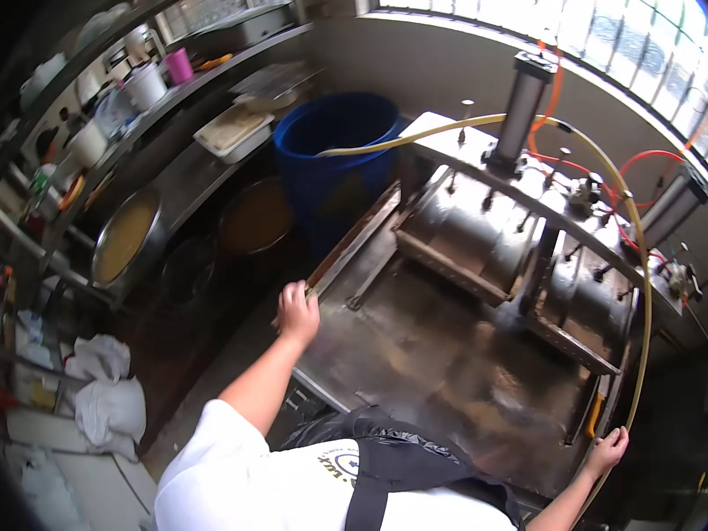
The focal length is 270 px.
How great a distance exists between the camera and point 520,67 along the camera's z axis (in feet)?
1.080

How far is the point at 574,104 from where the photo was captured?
0.823m

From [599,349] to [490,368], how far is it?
0.320 meters

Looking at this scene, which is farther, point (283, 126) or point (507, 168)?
point (283, 126)

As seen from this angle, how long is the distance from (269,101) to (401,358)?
1200 millimetres

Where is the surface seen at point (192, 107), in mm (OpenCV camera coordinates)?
(-1090, -1037, 1347)

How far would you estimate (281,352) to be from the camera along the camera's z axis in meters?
0.502

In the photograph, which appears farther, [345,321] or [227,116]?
[227,116]

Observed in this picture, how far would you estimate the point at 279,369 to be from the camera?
1.552ft

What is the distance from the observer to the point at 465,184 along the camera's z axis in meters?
0.780

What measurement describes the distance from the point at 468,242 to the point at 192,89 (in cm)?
105.6

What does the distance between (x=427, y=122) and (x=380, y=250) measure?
403mm

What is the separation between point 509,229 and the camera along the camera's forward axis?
0.683 m

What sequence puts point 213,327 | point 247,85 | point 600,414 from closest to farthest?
1. point 600,414
2. point 247,85
3. point 213,327

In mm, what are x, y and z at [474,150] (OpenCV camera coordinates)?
(299, -295, 597)

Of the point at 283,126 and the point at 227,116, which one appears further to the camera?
the point at 227,116

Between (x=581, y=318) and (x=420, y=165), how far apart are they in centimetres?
70.0

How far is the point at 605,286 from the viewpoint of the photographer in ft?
1.778

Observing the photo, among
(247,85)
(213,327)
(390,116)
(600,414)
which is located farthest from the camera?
(213,327)

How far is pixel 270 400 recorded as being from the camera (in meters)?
0.420

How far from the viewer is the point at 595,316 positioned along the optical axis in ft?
1.711

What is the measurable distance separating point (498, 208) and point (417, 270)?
308 mm

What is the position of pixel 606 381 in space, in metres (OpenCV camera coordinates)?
(0.784, 0.368, 0.516)
